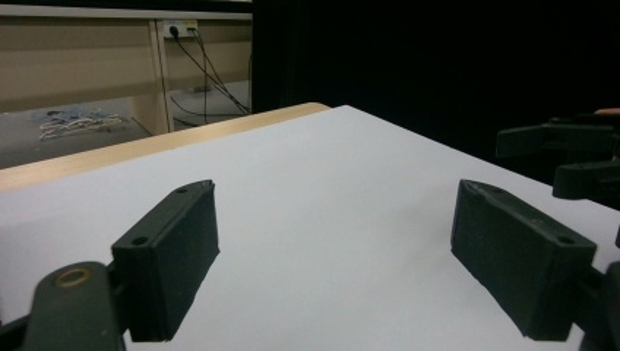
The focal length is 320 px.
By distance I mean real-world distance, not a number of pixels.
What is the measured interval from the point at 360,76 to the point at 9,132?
1.91 meters

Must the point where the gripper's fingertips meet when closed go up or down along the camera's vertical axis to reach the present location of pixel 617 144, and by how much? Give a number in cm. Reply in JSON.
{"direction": "up", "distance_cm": 3.3}

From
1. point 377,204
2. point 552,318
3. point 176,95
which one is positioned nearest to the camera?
point 552,318

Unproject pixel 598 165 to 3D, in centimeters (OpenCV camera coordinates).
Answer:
(18.5, -0.6, 20.1)

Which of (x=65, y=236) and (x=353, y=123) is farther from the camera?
(x=353, y=123)

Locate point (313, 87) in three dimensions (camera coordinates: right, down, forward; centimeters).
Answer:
(1.6, -39.5, 141.0)

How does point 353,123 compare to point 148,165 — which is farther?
point 353,123

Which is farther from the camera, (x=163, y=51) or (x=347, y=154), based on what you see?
(x=163, y=51)

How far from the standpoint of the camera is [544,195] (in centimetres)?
46.5

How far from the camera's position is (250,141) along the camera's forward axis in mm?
512

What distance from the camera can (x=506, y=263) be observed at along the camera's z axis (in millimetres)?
76

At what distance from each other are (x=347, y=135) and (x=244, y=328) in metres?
0.40

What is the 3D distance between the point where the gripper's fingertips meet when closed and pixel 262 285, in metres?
0.19

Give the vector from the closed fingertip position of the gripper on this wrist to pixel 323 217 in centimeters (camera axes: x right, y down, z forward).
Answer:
(0.6, 4.0, 25.5)

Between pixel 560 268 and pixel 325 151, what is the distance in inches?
17.84

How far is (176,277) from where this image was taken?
2.84 inches

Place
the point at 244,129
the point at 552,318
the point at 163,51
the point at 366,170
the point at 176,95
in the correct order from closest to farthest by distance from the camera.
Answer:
the point at 552,318 < the point at 366,170 < the point at 244,129 < the point at 163,51 < the point at 176,95

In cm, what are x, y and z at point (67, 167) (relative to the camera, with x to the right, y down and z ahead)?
(-33.1, -1.2, 43.1)

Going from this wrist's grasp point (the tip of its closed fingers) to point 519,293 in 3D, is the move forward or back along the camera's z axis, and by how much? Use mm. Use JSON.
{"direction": "back", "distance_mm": 42}

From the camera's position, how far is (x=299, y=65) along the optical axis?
4.602ft

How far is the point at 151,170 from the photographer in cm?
40.8

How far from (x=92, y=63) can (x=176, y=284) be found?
168.2cm

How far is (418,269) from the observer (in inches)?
12.43

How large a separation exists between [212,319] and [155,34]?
1.58 metres

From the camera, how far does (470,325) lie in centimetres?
26.8

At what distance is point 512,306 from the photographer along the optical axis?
74mm

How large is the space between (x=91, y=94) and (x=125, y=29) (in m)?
0.33
